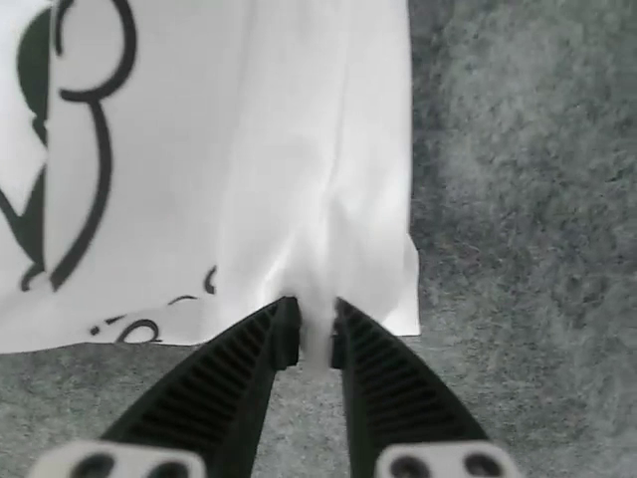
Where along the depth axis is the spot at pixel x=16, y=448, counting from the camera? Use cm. 20.4
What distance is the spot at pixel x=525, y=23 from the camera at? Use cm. 12.5
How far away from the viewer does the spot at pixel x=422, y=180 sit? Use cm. 14.6
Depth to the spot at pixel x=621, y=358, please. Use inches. 7.1
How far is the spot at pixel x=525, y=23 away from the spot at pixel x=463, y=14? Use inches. 0.7
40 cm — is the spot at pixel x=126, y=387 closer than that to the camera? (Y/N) Y
